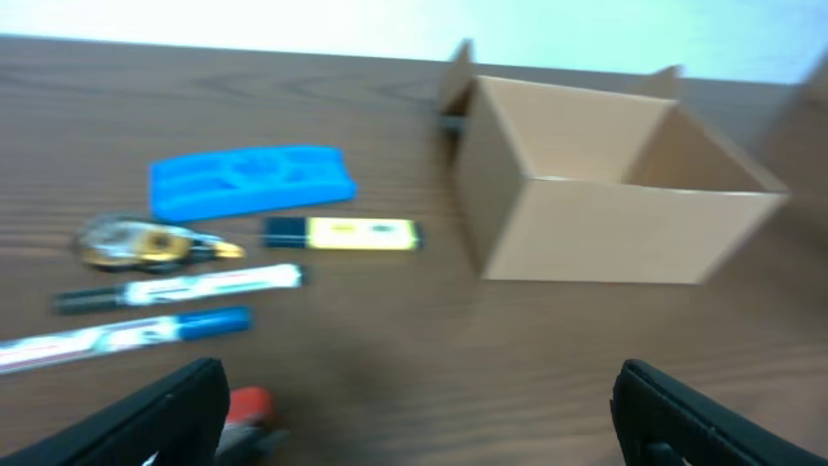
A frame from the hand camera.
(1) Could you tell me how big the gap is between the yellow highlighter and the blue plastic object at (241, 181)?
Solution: 0.023 metres
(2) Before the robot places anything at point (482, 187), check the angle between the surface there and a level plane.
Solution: 88 deg
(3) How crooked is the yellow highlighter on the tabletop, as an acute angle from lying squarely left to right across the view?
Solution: 9 deg
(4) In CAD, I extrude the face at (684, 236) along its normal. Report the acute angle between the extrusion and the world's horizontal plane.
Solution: 6 deg
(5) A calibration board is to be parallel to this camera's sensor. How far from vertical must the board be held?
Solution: 43 deg
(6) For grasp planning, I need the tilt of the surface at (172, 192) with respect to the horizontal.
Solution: 9 deg
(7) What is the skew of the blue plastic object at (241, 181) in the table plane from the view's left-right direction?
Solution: 24 deg
